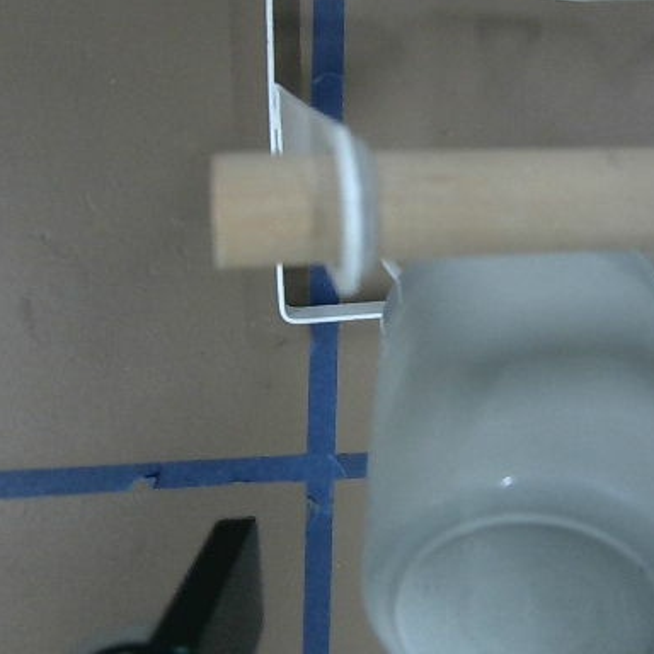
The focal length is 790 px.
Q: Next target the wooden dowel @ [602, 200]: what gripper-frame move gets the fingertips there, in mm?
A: 8 millimeters right; 70 millimeters up; 58 millimeters back.
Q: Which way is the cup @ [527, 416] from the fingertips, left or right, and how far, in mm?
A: 3 millimeters right.
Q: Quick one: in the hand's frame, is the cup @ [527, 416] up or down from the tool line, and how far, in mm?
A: 33 millimeters up.
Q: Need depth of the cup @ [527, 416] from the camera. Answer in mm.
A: Approx. 130 millimeters.
